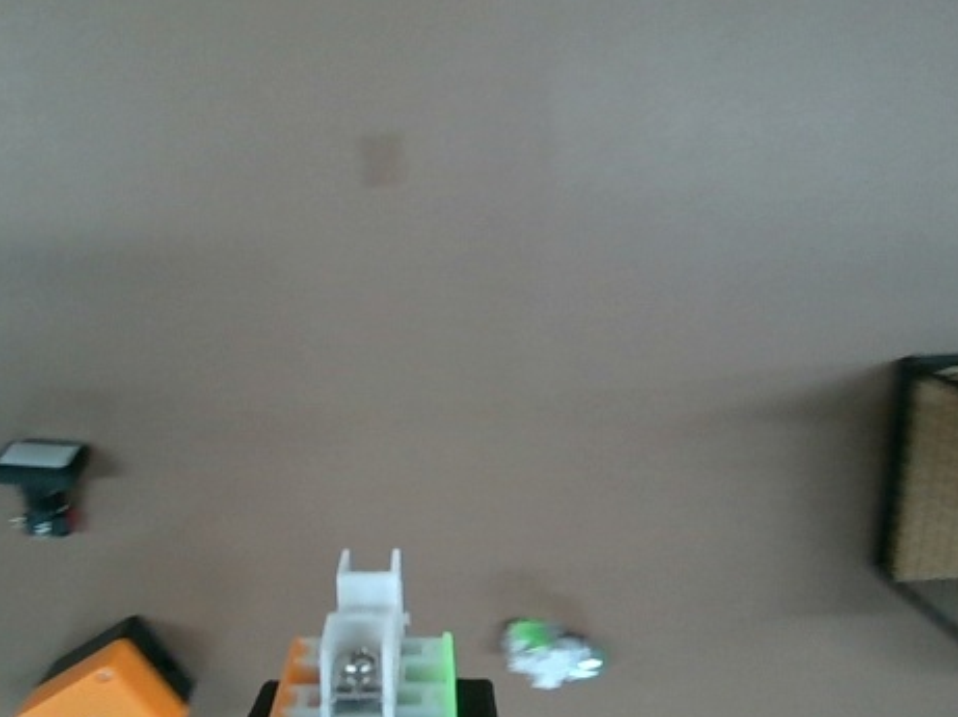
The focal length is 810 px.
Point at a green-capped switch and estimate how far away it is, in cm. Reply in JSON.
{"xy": [551, 651], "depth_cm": 53.6}
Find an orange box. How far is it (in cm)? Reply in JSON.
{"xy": [100, 705], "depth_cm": 49.3}
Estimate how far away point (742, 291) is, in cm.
50.1
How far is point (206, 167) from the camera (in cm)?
46.3
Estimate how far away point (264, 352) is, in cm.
49.9
